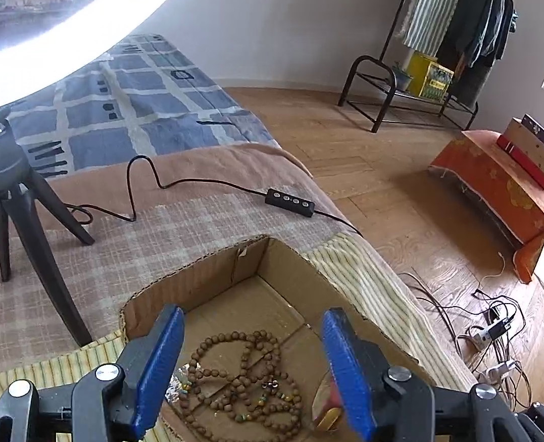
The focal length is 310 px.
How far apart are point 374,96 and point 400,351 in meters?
2.252

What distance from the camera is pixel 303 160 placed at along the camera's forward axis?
1212mm

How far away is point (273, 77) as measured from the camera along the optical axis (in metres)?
1.721

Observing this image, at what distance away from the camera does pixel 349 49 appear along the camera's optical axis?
1.804m

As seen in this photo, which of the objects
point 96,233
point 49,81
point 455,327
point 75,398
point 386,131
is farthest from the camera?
point 386,131

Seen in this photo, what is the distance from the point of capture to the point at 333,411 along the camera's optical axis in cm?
19.9

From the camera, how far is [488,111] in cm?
226.4

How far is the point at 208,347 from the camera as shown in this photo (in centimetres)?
25.5

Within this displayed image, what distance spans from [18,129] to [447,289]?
1.243 m

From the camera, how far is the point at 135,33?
3.719 feet

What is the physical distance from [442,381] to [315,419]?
0.179 m

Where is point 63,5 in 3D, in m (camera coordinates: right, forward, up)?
(-0.104, 0.104, 0.113)

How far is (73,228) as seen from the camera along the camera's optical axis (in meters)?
0.270

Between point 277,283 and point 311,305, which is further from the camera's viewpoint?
point 277,283

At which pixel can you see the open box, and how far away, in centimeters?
(275, 279), 31.7 centimeters

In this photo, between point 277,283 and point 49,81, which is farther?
point 277,283

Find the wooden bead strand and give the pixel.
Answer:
(245, 389)

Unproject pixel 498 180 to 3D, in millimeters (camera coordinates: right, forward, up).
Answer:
(1078, 1184, 204)

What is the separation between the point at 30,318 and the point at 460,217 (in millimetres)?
1523
